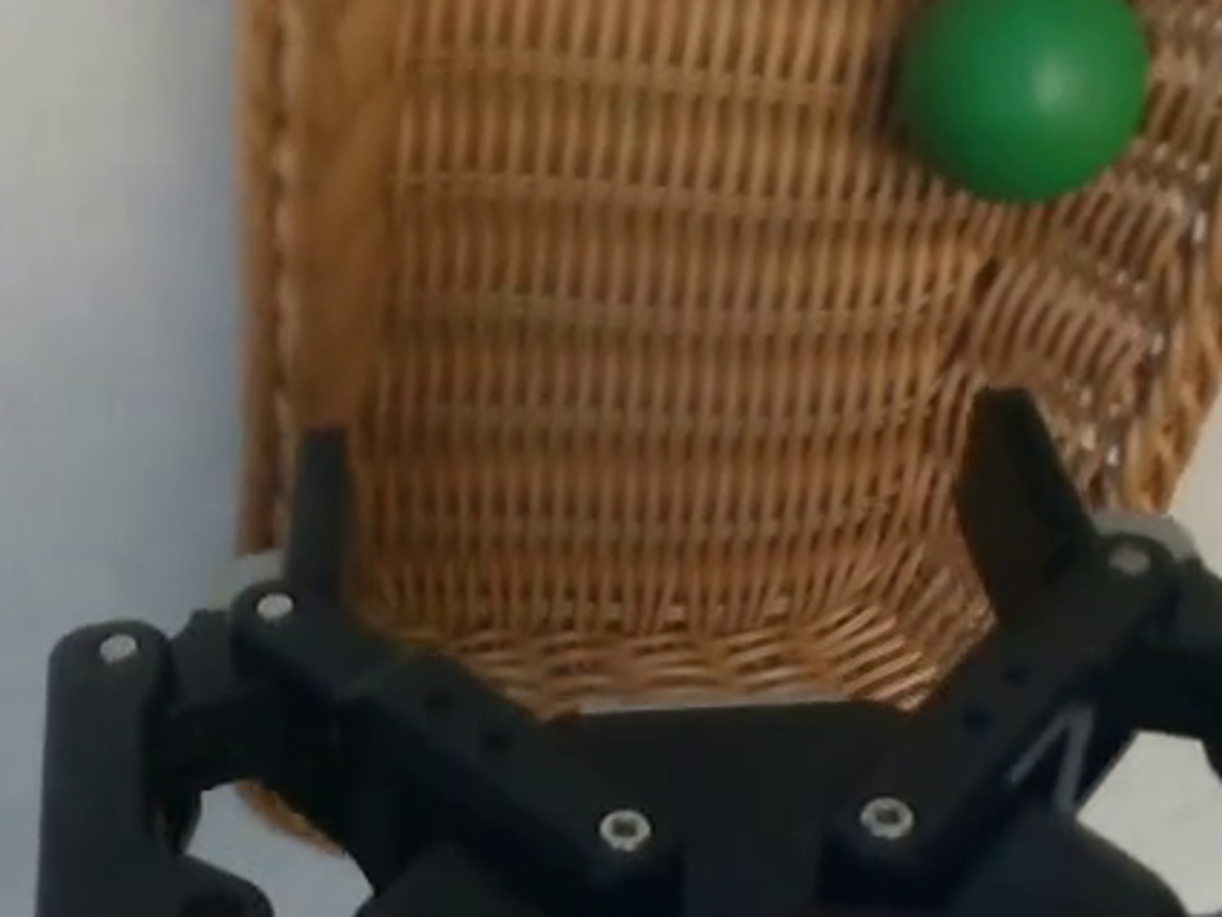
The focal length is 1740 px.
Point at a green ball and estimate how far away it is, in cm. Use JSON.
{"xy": [1027, 64], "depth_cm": 31.8}
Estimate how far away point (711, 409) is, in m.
0.390
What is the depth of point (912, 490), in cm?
41.1
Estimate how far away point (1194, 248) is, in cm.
33.2
